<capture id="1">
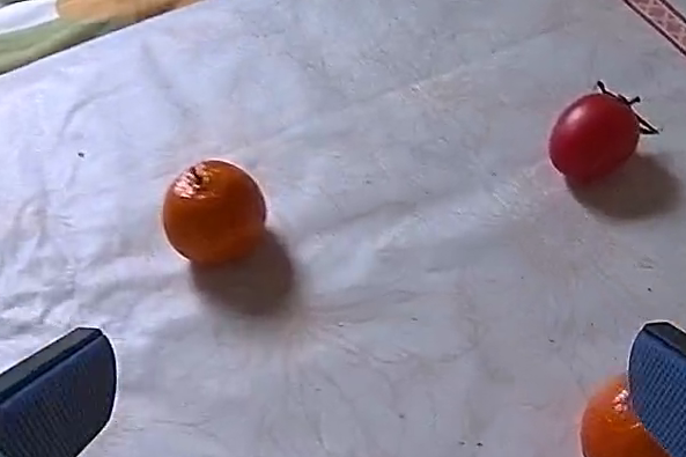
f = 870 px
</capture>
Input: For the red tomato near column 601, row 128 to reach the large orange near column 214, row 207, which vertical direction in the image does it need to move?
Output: Down.
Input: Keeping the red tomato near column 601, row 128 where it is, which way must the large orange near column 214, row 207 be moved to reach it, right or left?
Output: Right.
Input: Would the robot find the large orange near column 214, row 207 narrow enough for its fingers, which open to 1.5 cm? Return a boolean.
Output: False
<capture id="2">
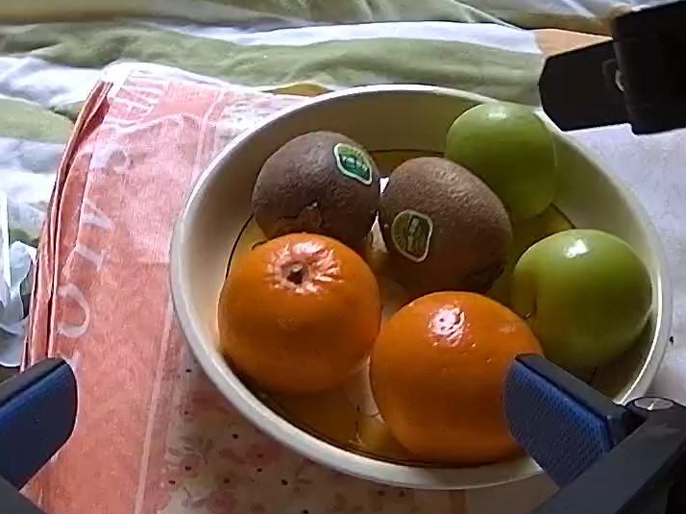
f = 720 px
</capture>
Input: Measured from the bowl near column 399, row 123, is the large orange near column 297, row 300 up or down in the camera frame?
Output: Down.
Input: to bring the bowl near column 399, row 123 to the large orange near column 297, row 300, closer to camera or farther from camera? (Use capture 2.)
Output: Closer.
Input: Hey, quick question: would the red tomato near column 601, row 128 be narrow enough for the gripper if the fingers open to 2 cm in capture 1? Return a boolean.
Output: False
